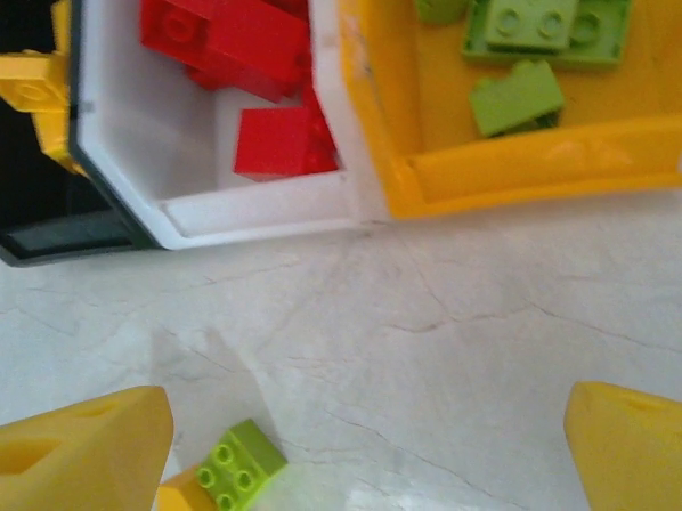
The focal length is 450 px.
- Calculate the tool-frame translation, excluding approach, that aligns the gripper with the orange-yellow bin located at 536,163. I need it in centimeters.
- Right 6.1 cm and up 2.6 cm.
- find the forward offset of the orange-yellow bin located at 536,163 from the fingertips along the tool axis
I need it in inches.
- 3.4 in.
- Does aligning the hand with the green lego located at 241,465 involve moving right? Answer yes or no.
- No.
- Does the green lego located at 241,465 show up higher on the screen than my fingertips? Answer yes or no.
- No.
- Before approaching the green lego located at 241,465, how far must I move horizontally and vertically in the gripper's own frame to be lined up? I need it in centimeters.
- Left 5.9 cm and down 11.9 cm.
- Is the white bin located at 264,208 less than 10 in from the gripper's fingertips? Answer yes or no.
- Yes.
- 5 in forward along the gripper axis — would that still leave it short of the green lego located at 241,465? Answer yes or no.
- No.
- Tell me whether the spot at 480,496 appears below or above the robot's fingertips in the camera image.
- Below.
